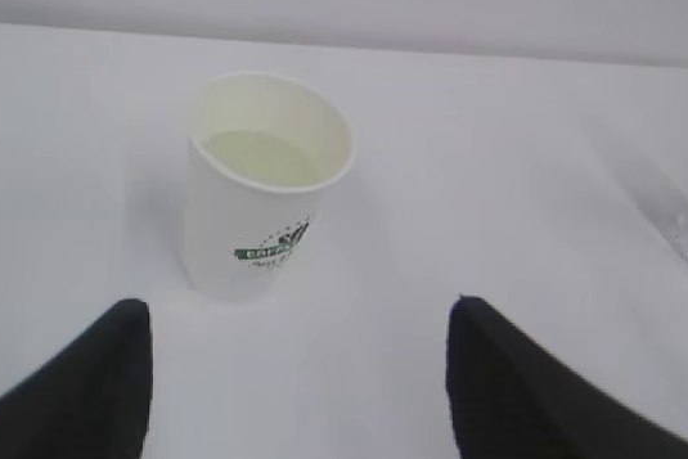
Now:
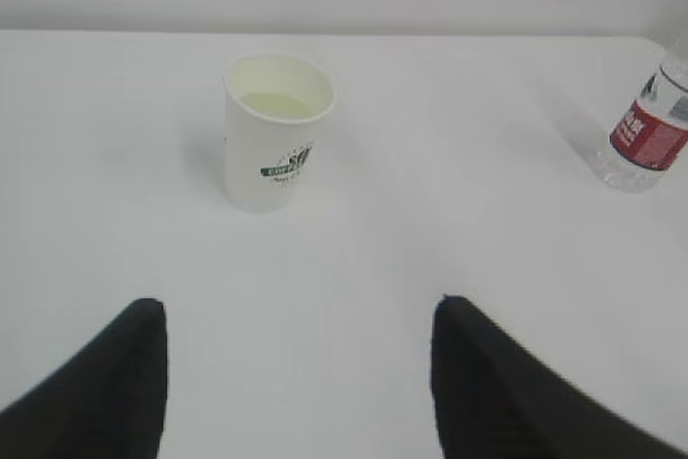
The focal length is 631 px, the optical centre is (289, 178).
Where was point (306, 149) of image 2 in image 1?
[305, 224]
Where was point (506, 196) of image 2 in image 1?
[567, 281]
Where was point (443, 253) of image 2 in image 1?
hidden
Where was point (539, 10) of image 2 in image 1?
[589, 34]
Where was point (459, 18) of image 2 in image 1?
[493, 38]
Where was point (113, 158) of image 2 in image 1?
[28, 213]
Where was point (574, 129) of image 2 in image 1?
[642, 187]
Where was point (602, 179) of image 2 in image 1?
[685, 258]
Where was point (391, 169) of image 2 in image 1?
[415, 237]
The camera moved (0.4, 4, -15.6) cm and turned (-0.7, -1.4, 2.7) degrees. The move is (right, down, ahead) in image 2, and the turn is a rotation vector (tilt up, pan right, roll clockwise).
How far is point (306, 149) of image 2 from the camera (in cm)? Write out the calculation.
Match in image 1: (305, 224)
Lens distortion: small
Corrected for the turn = (305, 224) rotated by (0.7, 1.4, -2.7) degrees = (322, 215)
Shift in y = 215 - 149 = 66 px
Pixels from centre = 215 - 178 = 37 px
Depth = (focal length · move down - pixels from centre · move ahead) / shift = (631 · 4 - 37 · (-15.6)) / 66 = (2524 - (-577.2)) / 66 = 3101.2 / 66 = 47.0 cm
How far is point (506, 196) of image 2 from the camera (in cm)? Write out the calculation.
Match in image 1: (567, 281)
Lens distortion: small
Corrected for the turn = (567, 281) rotated by (0.7, 1.4, -2.7) degrees = (590, 261)
Shift in x = 590 - 506 = 84 px
Pixels from centre = 590 - 289 = 301 px
Depth = (focal length · move right - pixels from centre · move ahead) / shift = (631 · 0.4 - 301 · (-15.6)) / 84 = (252.4 - (-4695.6)) / 84 = 4948 / 84 = 58.9 cm
